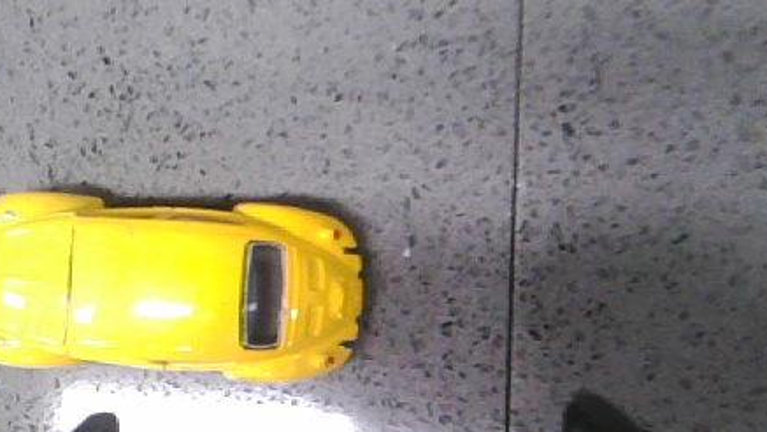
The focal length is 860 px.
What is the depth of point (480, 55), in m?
0.236
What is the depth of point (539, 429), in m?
0.228
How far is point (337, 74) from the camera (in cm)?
24.2
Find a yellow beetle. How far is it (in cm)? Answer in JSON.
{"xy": [171, 288], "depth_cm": 20.8}
